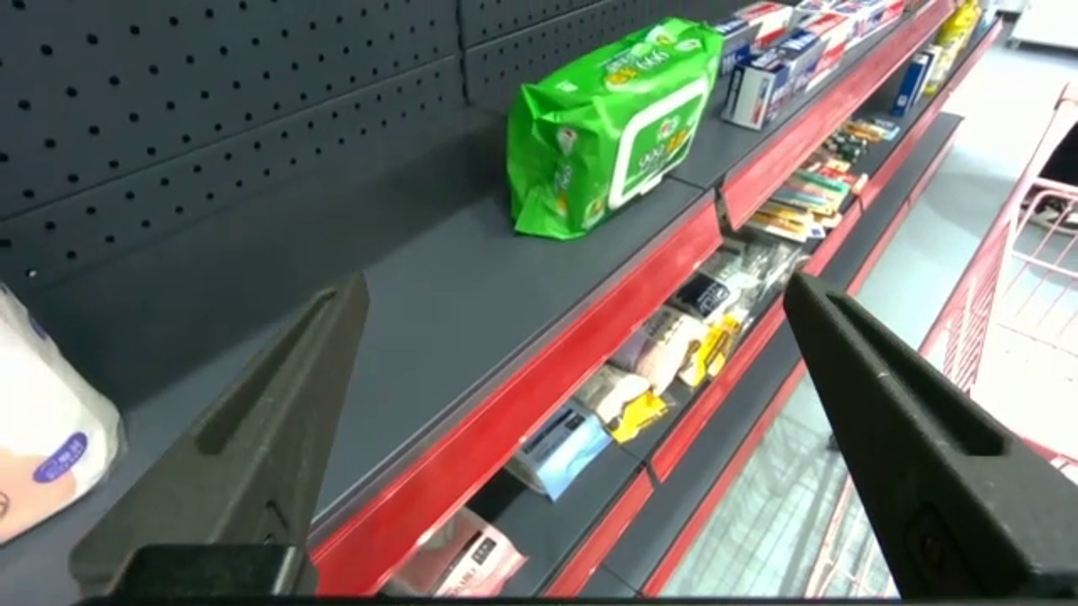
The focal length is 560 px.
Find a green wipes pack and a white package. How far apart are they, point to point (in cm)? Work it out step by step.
Green wipes pack: at (603, 120), depth ≈ 34.9 cm
White package: at (58, 418), depth ≈ 25.4 cm
Difference across the image ≈ 31.1 cm
Depth difference = 34.9 - 25.4 = 9.5 cm
Distance = sqrt(difference across the image^2 + depth difference^2) = sqrt(31.1^2 + 9.5^2) = 32.5 cm
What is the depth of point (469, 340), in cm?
33.4
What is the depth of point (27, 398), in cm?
24.1
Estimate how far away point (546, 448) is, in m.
0.71
